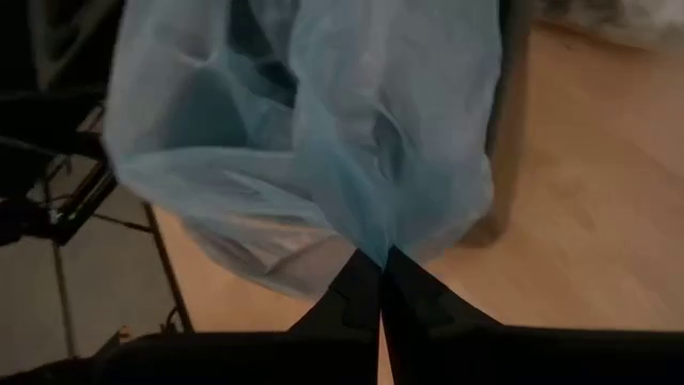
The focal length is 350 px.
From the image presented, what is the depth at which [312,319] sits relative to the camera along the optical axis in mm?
60

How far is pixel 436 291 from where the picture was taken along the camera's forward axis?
0.069m

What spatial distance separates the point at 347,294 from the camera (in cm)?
6.8

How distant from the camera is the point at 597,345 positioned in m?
0.034

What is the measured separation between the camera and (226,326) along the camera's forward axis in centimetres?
52.7

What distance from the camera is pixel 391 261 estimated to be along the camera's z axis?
0.281 feet

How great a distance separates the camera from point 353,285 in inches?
2.83

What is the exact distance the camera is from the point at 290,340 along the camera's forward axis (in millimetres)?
34

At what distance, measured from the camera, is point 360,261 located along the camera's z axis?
8.5 centimetres

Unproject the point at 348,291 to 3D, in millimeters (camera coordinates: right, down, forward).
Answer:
(0, 20, 69)

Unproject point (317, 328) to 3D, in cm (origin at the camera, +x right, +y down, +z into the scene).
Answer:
(-0.5, 2.2, 5.6)

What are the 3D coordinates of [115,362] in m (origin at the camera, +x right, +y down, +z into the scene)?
(-0.025, 0.018, 0.036)
